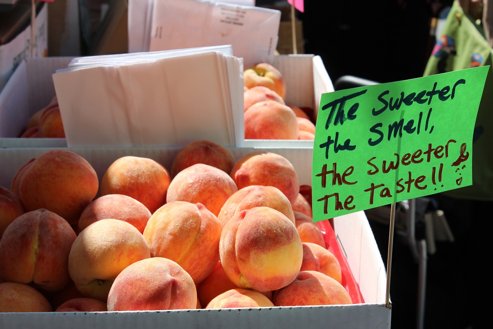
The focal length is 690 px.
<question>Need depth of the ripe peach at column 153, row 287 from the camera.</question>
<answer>About 23.3 inches.</answer>
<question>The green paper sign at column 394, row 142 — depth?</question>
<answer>Somewhere near 23.8 inches.</answer>
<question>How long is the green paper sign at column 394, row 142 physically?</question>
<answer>Maybe 6.5 inches.</answer>
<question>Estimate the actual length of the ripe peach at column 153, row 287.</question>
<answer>I'd put the ripe peach at column 153, row 287 at 2.9 inches.</answer>
